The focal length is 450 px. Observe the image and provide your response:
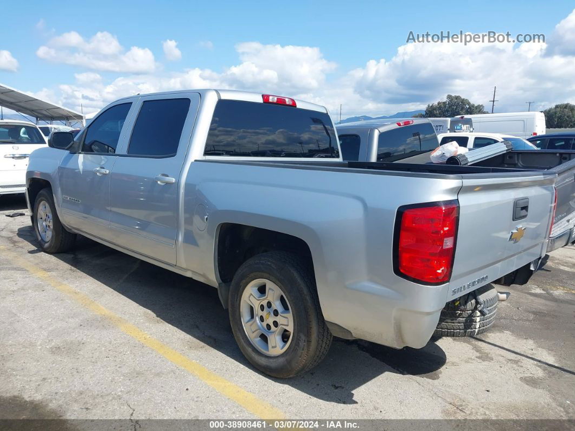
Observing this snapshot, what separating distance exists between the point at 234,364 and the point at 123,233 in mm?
1763

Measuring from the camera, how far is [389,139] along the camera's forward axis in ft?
23.6

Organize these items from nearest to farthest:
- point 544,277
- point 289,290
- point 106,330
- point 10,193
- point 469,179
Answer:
point 469,179
point 289,290
point 106,330
point 544,277
point 10,193

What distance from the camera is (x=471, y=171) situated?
4043mm

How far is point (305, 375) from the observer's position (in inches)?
126

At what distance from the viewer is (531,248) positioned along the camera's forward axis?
3197 millimetres

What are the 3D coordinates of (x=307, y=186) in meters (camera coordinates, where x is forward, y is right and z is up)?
(2.77, 0.13, 0.18)

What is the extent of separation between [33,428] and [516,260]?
317cm

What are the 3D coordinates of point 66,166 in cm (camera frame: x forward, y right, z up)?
(512, -253, 56)

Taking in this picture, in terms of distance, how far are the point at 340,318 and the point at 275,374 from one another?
2.42 feet

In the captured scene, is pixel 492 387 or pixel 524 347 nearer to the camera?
pixel 492 387

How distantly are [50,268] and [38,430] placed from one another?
3229 mm

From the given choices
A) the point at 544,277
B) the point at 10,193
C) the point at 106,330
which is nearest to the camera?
the point at 106,330

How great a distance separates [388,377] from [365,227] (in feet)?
4.56

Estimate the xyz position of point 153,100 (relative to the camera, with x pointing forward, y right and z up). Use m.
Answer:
(4.21, -1.26, 1.08)

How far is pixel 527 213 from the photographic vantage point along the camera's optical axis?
2969 mm

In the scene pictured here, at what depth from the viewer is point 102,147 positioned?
4699mm

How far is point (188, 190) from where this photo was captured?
3.49 meters

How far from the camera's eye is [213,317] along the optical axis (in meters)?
4.17

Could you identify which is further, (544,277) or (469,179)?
(544,277)

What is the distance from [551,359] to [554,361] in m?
0.05

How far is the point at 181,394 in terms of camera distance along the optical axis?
291 centimetres

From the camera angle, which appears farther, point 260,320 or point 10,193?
point 10,193
